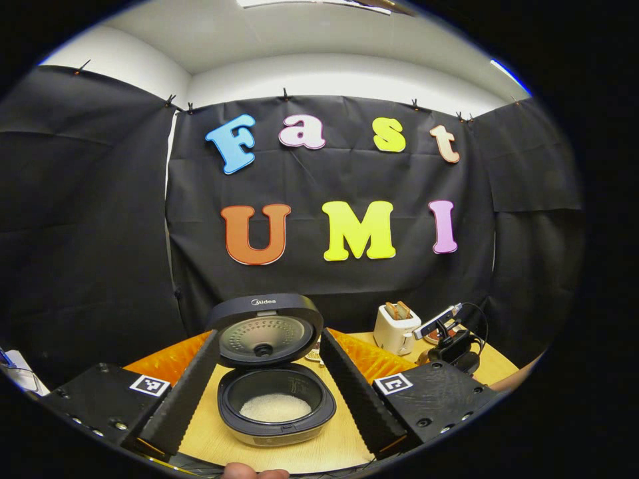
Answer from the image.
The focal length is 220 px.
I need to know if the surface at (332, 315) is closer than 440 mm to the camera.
no

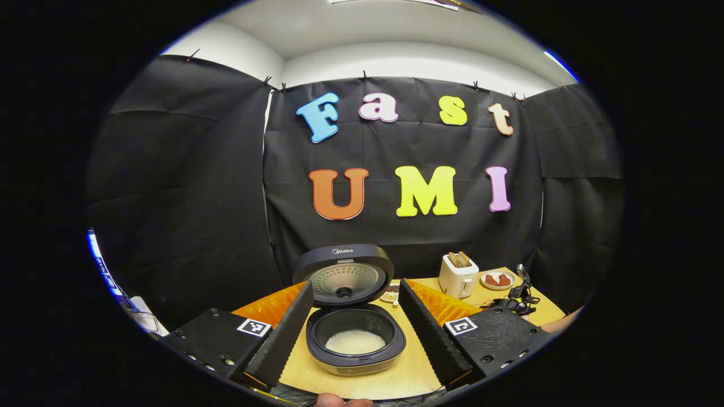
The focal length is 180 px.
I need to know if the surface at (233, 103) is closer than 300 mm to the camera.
no

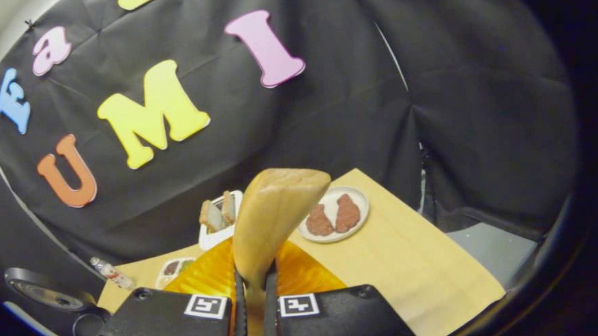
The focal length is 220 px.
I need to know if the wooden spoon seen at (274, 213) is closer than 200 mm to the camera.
yes

